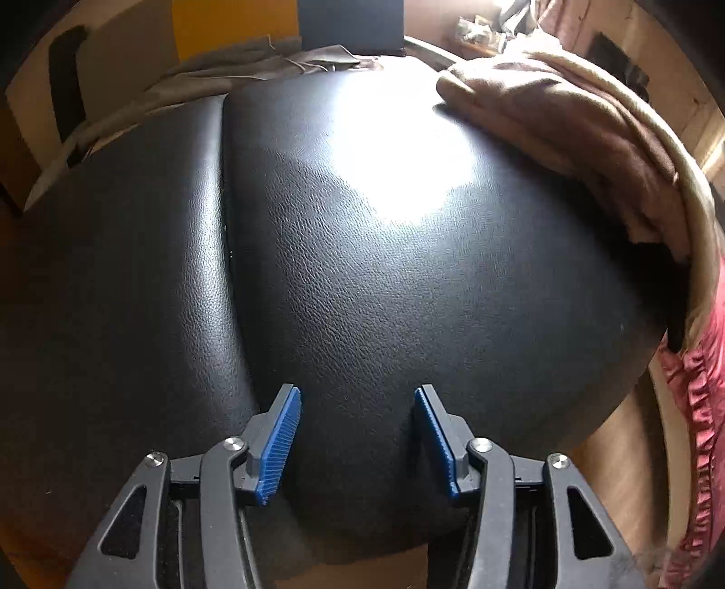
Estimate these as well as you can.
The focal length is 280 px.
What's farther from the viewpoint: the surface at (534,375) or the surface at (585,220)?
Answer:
surface at (585,220)
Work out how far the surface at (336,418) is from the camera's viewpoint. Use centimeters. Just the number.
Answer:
13
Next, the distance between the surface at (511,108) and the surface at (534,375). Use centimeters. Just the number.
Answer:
29
